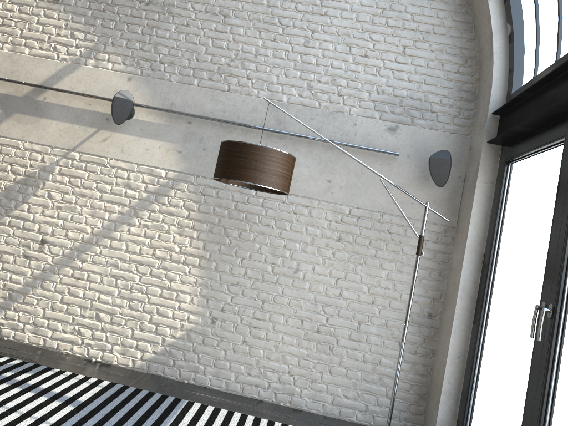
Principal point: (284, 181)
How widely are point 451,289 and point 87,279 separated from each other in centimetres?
306

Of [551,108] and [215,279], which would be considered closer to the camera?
[551,108]

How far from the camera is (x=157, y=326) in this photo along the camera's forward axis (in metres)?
4.18

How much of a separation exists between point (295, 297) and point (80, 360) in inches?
74.3

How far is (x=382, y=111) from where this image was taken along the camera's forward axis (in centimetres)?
427

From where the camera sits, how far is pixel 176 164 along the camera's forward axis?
14.2 feet

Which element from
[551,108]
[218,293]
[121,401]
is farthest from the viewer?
[218,293]

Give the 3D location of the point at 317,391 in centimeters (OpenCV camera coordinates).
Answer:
(28, 173, 404)

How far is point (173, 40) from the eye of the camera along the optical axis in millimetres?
4466

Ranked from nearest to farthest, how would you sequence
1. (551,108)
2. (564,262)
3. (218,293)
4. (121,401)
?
(564,262)
(551,108)
(121,401)
(218,293)

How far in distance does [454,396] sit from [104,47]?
4150 mm

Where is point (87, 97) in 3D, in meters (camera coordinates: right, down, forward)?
(-1.78, -0.75, 4.45)

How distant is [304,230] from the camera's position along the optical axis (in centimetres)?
420

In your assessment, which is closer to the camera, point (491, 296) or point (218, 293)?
point (491, 296)

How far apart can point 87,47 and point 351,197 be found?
2.77 meters

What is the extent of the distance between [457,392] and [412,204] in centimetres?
148

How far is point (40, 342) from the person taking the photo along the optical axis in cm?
423

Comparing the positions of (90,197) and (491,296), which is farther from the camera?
(90,197)

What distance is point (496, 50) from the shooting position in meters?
3.92

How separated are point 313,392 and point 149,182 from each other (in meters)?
2.26

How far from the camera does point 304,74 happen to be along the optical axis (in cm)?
434

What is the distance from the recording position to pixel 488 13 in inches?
157

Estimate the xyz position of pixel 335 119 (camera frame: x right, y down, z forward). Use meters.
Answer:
(0.45, -0.54, 4.28)
